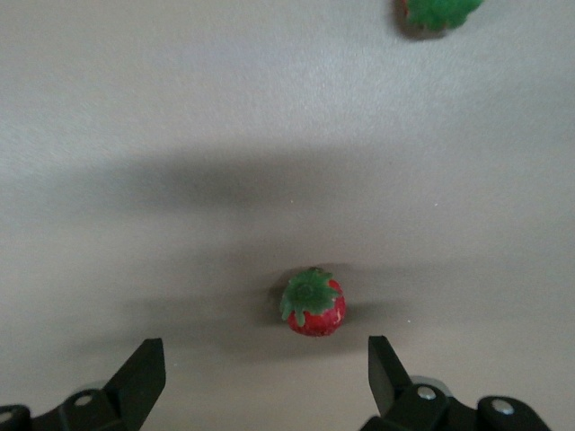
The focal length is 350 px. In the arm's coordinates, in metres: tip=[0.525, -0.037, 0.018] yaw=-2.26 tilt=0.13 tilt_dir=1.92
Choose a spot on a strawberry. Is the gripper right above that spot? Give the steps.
Strawberry: at (312, 305)
Going straight down, the gripper lands at: (272, 317)
Offset right in the picture ≈ 0.022 m
Offset up in the picture ≈ 0.019 m
Picture right, in the arm's axes = (cos(yaw), sin(yaw)) = (cos(-2.26), sin(-2.26)) = (-0.636, -0.772)
Picture up, in the arm's axes = (-sin(yaw), cos(yaw)) = (0.772, -0.636)
Move = offset right × picture right + offset up × picture up = 0.022 × (-0.636, -0.772) + 0.019 × (0.772, -0.636) = (0.001, -0.029) m
New position = tip + move = (0.525, -0.037) + (0.001, -0.029) = (0.526, -0.066) m
Distance to move = √(0.001² + (-0.029)²) = 0.029 m
Lined up (within 0.02 m)? 0.029 ≥ 0.02, so no
